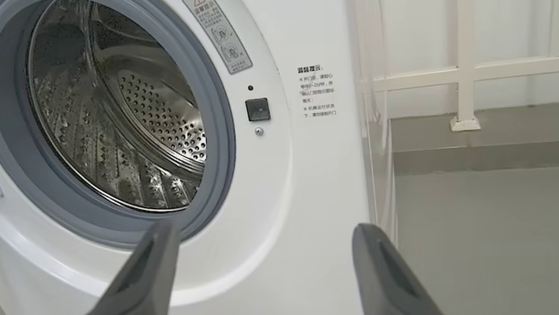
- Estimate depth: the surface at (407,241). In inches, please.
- 37.0 inches.
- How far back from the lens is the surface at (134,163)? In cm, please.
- 81.9 centimeters.
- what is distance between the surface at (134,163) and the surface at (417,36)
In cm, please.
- 75.4 centimeters.
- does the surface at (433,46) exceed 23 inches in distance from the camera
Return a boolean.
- True
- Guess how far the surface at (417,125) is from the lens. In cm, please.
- 122.7 centimeters.
